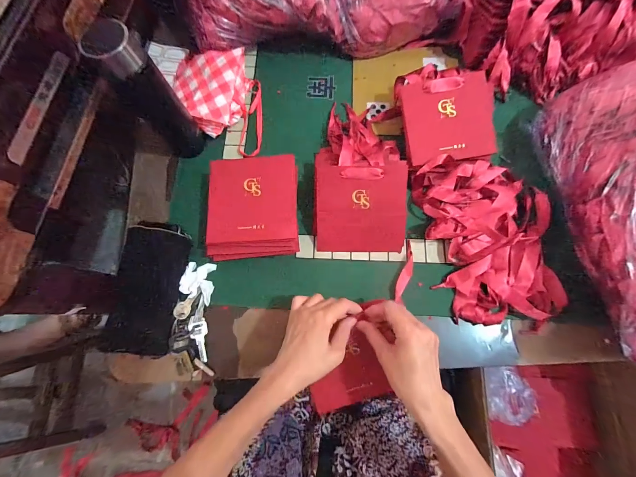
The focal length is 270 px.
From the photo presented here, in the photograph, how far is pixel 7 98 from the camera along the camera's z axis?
27.4cm

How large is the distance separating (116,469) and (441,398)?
3.439 feet

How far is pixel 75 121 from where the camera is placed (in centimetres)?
34.2

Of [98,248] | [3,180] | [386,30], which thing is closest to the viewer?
[3,180]

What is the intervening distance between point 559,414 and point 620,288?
516 mm

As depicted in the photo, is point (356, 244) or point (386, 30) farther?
point (386, 30)

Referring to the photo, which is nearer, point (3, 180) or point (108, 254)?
point (3, 180)

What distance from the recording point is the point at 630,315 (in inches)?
12.73

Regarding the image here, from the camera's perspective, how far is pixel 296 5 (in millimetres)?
467

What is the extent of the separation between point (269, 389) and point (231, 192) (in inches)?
11.17

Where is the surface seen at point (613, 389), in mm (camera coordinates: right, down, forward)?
(645, 330, 589)

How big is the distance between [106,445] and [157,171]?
34.70 inches

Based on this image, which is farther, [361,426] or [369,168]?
[361,426]

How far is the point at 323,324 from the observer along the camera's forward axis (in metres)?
0.32

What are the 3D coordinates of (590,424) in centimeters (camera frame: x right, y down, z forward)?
(63.1, 43.0, 62.4)

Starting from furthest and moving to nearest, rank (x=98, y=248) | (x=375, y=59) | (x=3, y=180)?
1. (x=375, y=59)
2. (x=98, y=248)
3. (x=3, y=180)

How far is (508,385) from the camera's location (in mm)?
567

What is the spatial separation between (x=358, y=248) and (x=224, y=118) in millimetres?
333

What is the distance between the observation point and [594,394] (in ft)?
2.03

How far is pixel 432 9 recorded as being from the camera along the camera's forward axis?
1.591ft

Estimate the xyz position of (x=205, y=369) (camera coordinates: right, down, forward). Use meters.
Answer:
(-0.172, 0.201, 0.414)

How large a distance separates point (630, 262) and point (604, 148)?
0.510 ft

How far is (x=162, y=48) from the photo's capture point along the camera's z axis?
1.902ft
